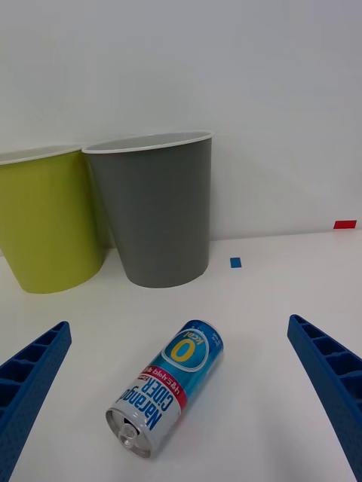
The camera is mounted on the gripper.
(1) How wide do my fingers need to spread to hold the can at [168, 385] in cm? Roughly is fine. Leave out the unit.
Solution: 5
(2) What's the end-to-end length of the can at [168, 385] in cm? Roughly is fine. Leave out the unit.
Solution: 14
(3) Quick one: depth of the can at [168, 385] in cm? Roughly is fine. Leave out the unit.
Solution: 27
